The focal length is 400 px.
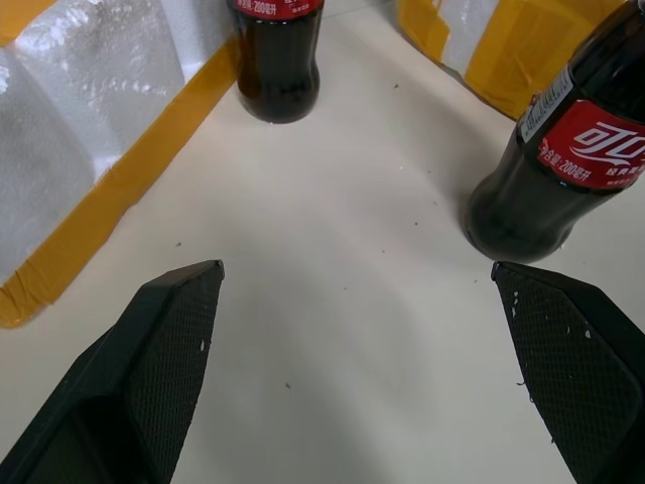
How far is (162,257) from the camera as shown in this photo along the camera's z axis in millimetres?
212

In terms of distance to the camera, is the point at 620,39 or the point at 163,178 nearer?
the point at 620,39

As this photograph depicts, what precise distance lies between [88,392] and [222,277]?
48mm

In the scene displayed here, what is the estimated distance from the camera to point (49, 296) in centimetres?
19.6

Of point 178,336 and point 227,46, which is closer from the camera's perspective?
point 178,336

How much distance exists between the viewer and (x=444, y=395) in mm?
187

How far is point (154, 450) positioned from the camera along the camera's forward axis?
0.06 metres

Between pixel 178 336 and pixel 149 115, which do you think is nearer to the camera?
pixel 178 336

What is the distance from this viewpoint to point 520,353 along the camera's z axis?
0.09m

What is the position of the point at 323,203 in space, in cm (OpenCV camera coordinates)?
(0.1, -2.4, 23.5)

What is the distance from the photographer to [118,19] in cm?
18.4

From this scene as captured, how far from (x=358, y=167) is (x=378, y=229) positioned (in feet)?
0.15

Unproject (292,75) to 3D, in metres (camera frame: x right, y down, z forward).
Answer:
(-0.018, -0.104, 0.243)

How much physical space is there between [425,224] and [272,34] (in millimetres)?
136

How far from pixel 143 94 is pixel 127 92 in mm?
11

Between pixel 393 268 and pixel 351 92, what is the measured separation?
0.14 m

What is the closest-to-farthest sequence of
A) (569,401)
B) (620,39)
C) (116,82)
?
(569,401) < (620,39) < (116,82)

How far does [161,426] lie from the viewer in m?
0.07

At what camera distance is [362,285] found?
0.695ft

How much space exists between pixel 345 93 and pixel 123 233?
172mm

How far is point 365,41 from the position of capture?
1.013ft

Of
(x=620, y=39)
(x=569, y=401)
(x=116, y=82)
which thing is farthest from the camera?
(x=116, y=82)

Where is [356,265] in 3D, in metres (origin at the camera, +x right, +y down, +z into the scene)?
(0.019, 0.012, 0.217)
